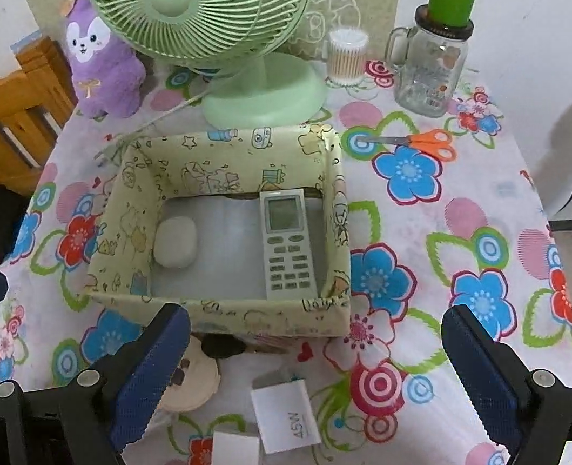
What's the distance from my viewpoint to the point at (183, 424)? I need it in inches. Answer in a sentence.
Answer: In this image, the depth of the point at (183, 424) is roughly 10.1 in.
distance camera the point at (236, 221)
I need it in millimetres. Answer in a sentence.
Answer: The camera is separated from the point at (236, 221) by 336 mm.
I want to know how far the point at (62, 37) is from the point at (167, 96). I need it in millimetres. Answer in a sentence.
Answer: Going straight from the point at (62, 37) to the point at (167, 96) covers 246 mm.
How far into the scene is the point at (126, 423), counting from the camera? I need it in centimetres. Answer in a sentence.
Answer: The range from the camera to the point at (126, 423) is 6.6 cm.
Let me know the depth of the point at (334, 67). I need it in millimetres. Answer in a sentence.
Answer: The point at (334, 67) is at a depth of 420 mm.
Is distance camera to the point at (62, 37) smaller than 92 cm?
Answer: Yes.
